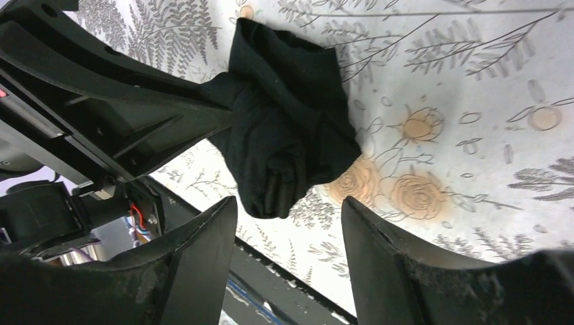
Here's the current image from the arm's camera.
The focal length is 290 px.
Input: in the picture how much farther away the surface at x=133, y=150 is than the surface at x=210, y=277
I need it in millimeters.
Output: 90 millimetres
Input: in the picture how much farther away the surface at x=371, y=249 is than the surface at x=456, y=300
I need it in millimeters.
Output: 42 millimetres
Input: in the picture how much farther away the surface at x=89, y=209 is than the surface at x=461, y=193
I need it in millimeters.
Output: 238 millimetres
Input: Please estimate how far the surface at x=461, y=193 lies from the surface at x=371, y=249. I need it in millimeters.
Output: 78 millimetres
